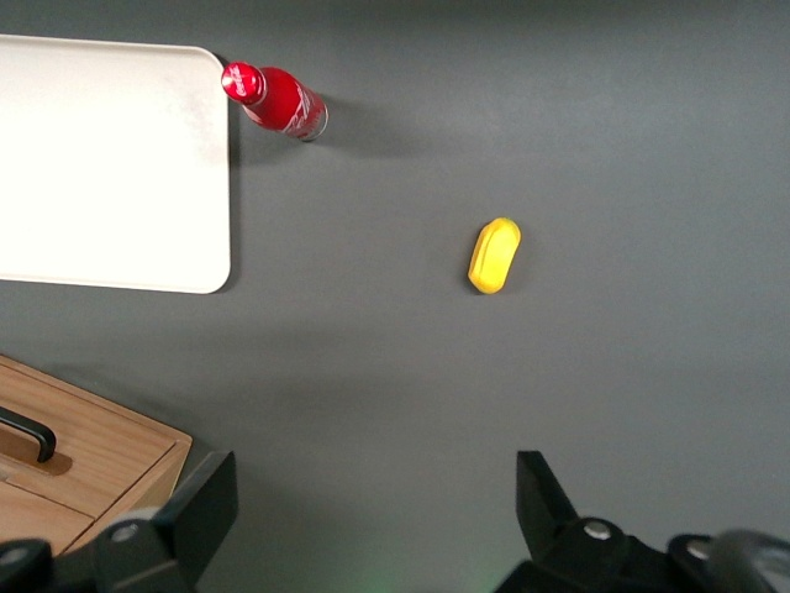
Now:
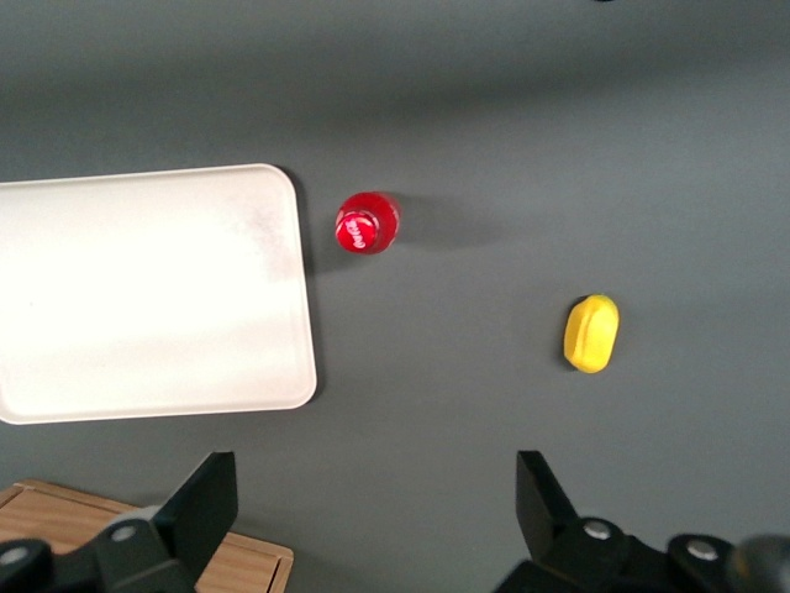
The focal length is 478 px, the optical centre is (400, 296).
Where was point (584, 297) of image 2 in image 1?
[492, 220]
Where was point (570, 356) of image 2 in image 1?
[471, 275]
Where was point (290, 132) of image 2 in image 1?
[231, 22]
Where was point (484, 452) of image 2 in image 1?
[384, 364]
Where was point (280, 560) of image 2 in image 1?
[177, 443]
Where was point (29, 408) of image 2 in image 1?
out of view
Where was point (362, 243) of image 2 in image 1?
[246, 92]
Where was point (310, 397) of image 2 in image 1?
[222, 284]
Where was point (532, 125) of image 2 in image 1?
[461, 46]
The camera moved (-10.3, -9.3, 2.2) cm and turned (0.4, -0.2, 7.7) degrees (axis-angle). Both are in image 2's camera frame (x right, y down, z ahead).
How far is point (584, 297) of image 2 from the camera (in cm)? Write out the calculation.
In image 1: (492, 220)
Lens distortion: small
Corrected for the turn = (492, 220) rotated by (-0.4, 0.2, -7.7) degrees = (483, 212)
Disparity in x = 483 − 584 = -101 px
Pixels from centre = 483 − 400 = 83 px
Depth = (focal length × move right − pixels from centre × move ahead) ÷ disparity = (478 × (-10.3) − 83 × 2.2) ÷ (-101) = (-4923.4 − 182.6) ÷ (-101) = -5106 ÷ (-101) = 50.6 cm
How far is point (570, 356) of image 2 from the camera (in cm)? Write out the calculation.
In image 1: (471, 275)
Lens distortion: small
Corrected for the turn = (471, 275) rotated by (-0.4, 0.2, -7.7) degrees = (469, 269)
Disparity in x = 469 − 570 = -101 px
Pixels from centre = 469 − 400 = 69 px
Depth = (focal length × move right − pixels from centre × move ahead) ÷ disparity = (478 × (-10.3) − 69 × 2.2) ÷ (-101) = (-4923.4 − 151.8) ÷ (-101) = -5075.2 ÷ (-101) = 50.2 cm
